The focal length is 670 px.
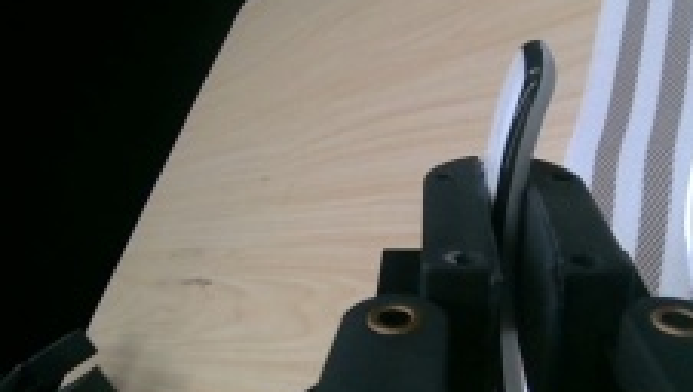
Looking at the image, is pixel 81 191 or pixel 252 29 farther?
pixel 81 191

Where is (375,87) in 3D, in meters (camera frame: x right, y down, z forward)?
(0.020, -0.072, 0.436)

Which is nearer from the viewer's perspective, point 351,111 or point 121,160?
point 351,111

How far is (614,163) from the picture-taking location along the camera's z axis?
25.8 cm

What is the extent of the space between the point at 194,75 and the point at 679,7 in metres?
1.184

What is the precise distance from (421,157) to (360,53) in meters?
0.147

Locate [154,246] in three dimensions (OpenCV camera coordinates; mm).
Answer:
(-165, 43, 610)

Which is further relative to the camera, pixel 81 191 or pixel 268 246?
pixel 81 191

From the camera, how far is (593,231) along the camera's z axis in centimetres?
7.9

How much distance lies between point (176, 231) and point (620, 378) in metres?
0.550

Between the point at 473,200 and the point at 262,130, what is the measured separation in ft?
1.537

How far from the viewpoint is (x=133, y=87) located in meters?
1.281

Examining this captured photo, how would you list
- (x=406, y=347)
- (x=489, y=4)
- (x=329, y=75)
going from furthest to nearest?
1. (x=329, y=75)
2. (x=489, y=4)
3. (x=406, y=347)

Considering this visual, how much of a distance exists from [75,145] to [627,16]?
1103mm

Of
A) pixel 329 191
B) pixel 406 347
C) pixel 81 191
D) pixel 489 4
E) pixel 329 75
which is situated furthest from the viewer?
pixel 81 191

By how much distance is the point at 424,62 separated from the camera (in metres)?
0.404

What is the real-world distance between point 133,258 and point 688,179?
52.0 cm

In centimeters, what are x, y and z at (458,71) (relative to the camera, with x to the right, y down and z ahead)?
(6.4, -7.1, 37.2)

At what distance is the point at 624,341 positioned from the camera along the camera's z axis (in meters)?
0.066

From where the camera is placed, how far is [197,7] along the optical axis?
1.363 meters

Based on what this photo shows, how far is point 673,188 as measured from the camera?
232 millimetres

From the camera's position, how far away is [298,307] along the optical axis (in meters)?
0.388

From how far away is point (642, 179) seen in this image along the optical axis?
9.61 inches
